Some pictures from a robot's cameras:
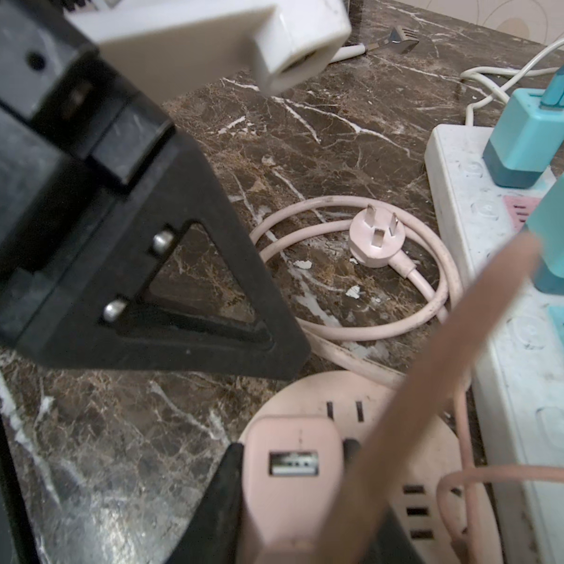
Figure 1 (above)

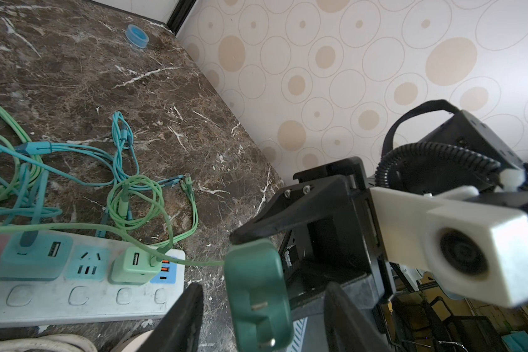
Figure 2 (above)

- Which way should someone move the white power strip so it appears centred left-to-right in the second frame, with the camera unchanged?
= right
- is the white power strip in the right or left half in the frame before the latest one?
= right
